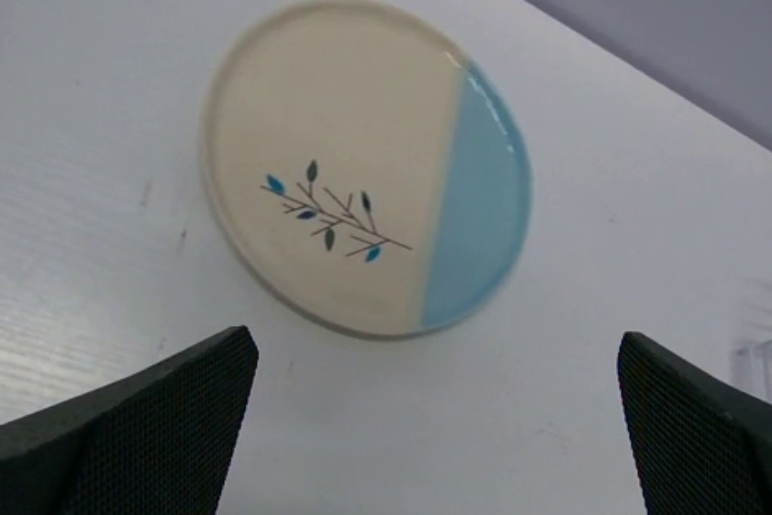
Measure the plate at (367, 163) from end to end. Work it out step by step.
Real span: about 20.9 cm
Opposite edges: (239, 42), (492, 295)
Span in pixels = sqrt((492 - 239)^2 + (295 - 42)^2) = 358 px
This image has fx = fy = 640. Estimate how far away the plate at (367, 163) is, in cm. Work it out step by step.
Distance = focal length * real span / span in pixels = 640 * 20.9 / 358 = 37.4 cm
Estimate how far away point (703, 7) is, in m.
0.474
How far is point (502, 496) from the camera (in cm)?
37.7
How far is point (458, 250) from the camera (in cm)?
39.8
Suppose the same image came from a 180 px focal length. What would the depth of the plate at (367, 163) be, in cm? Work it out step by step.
Distance = focal length * real span / span in pixels = 180 * 20.9 / 358 = 10.5 cm
